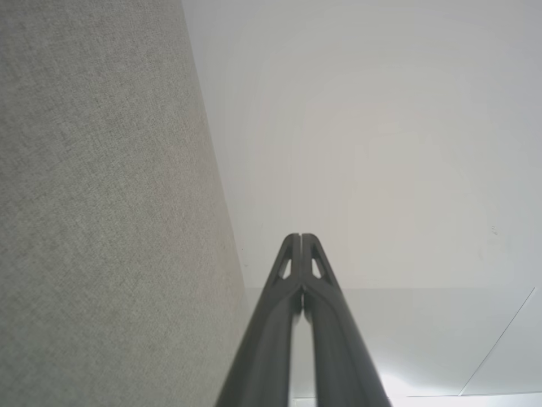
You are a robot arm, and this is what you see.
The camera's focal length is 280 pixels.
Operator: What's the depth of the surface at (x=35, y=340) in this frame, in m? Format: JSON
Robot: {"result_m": 0.142}
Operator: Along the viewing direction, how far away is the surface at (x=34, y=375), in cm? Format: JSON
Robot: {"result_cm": 13.9}
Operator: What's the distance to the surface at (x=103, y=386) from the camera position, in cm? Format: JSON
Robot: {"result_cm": 18.2}
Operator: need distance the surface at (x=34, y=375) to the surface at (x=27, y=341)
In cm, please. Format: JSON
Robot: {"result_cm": 1.7}
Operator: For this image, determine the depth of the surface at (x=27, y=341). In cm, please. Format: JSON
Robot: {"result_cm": 13.7}
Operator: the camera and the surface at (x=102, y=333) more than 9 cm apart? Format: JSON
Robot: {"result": true}
